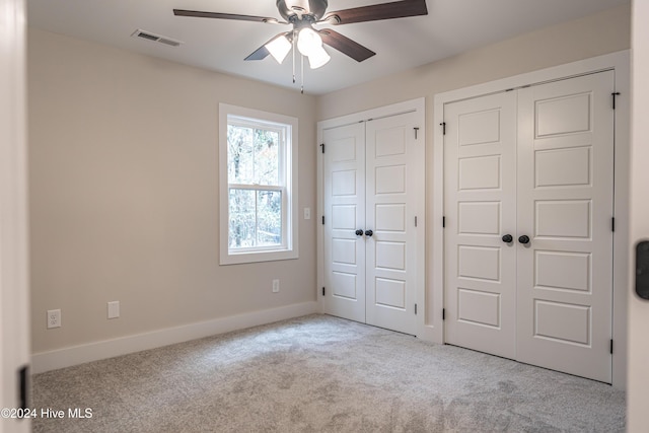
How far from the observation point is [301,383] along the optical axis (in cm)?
261

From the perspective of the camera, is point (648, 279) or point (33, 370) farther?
point (33, 370)

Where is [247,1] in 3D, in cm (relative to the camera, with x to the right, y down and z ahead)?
(-49, -136, 243)

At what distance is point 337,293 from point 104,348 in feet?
7.58

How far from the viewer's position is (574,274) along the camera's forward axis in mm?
2734

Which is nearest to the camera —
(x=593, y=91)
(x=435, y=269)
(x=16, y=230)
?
(x=16, y=230)

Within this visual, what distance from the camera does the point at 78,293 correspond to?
9.74ft

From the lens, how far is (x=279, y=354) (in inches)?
124

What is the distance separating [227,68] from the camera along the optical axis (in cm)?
361

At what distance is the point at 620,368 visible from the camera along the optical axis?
8.32ft

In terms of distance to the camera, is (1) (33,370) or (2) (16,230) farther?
(1) (33,370)

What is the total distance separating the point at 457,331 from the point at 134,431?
100 inches

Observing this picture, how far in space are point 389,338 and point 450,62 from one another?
2.55 metres

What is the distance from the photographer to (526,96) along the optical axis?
9.66 ft

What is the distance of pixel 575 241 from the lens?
8.93 ft

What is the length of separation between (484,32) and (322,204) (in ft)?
7.75

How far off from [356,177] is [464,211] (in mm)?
1247

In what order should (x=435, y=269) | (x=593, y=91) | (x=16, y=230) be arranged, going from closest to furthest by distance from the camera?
(x=16, y=230) < (x=593, y=91) < (x=435, y=269)

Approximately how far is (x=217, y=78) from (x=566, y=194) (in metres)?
3.17

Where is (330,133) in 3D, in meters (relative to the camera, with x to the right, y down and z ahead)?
(0.06, -0.95, 4.39)

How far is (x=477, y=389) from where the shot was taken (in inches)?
99.1

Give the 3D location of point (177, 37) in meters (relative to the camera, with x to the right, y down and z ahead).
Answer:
(-1.12, -1.38, 2.94)

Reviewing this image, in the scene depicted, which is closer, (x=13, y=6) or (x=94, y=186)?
(x=13, y=6)
